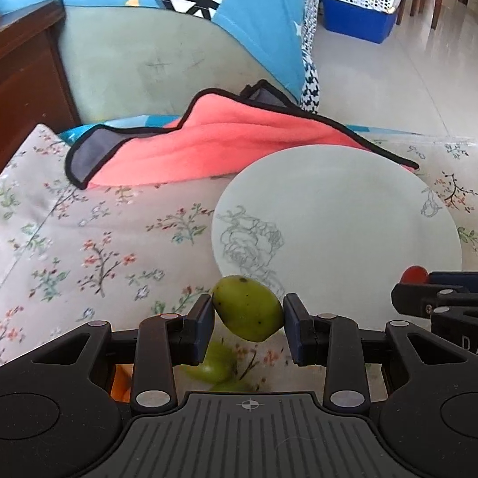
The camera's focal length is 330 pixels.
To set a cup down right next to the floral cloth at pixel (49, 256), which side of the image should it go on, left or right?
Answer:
Left.
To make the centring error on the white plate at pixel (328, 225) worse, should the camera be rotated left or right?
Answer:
Left.
